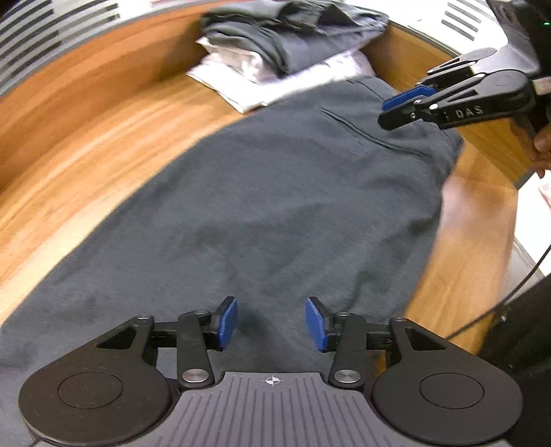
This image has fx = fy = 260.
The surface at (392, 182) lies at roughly 220 mm from the camera.
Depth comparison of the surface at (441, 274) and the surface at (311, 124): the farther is the surface at (311, 124).
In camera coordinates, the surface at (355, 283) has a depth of 179 mm.
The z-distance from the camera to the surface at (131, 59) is 275 mm.
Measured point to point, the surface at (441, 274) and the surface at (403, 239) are 62 mm apart.
